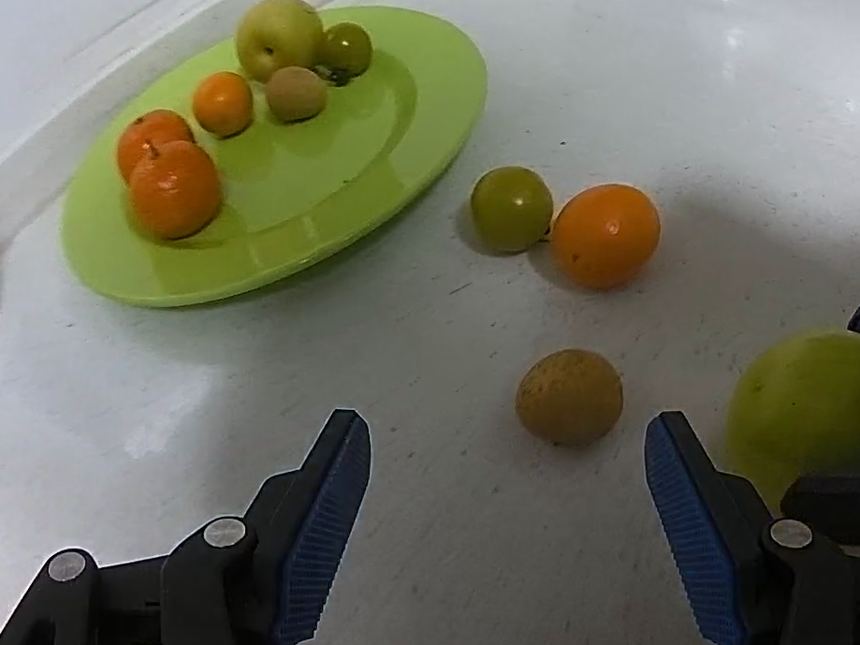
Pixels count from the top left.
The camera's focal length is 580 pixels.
Query: whats closer to the camera the small green fruit near (510, 209) or the brown fruit near (568, 396)
Result: The brown fruit
Query: I'm curious how wide the small green fruit near (510, 209) is.
Result: About 1.1 inches
Query: Which one is closer up, the big green apple or the green plate?
Result: The big green apple
